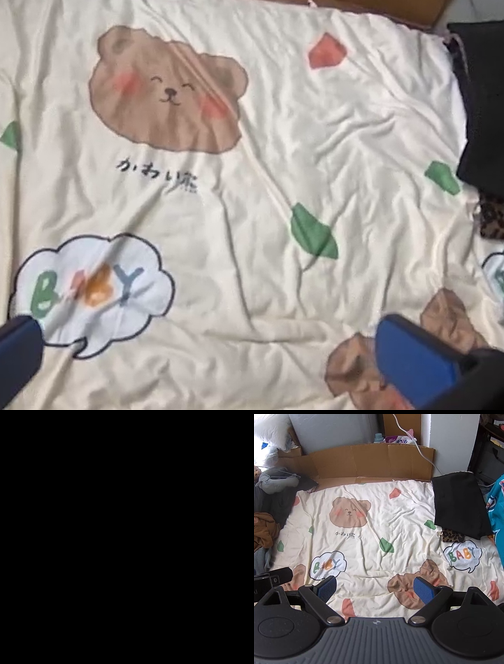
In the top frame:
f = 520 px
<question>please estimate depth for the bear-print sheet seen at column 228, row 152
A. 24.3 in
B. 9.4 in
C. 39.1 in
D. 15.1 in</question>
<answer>A.</answer>
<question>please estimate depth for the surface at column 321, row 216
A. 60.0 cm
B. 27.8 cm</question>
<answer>A.</answer>
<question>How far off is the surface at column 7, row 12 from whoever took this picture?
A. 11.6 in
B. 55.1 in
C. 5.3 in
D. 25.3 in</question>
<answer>D.</answer>
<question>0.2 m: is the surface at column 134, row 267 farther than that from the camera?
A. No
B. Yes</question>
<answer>B.</answer>
